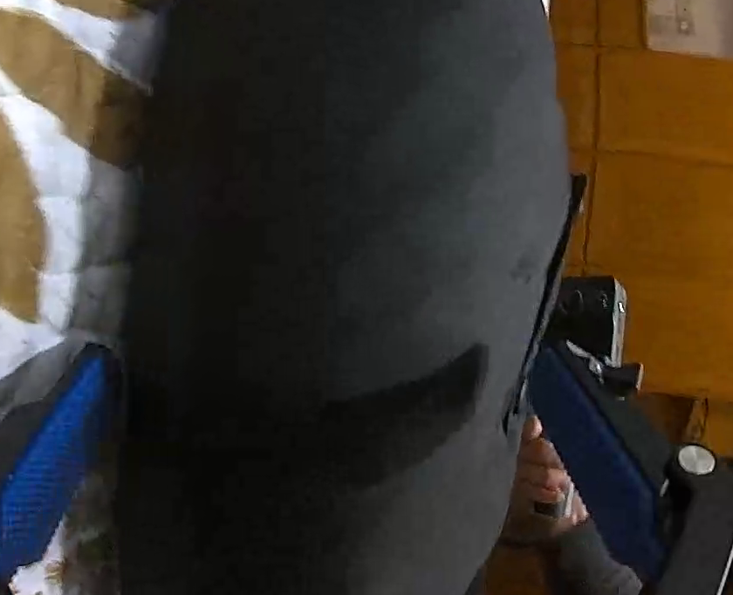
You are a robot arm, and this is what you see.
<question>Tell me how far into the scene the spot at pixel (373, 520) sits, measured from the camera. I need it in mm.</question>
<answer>I'd estimate 108mm.</answer>
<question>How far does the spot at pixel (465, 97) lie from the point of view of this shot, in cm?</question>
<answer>The camera is 10.3cm from the spot at pixel (465, 97).</answer>
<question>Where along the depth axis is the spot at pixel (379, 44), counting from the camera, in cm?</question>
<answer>Maybe 9.5cm.</answer>
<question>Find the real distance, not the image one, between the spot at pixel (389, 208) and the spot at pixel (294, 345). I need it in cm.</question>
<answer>It comes to 3.2cm.</answer>
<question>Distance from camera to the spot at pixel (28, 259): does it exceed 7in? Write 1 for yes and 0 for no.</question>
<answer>0</answer>
